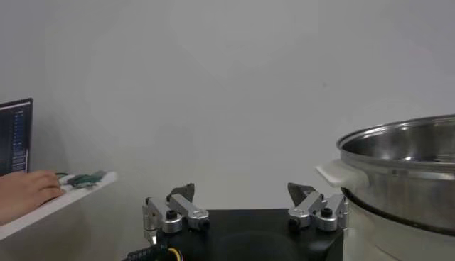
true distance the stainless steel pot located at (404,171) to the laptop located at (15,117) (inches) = 35.5
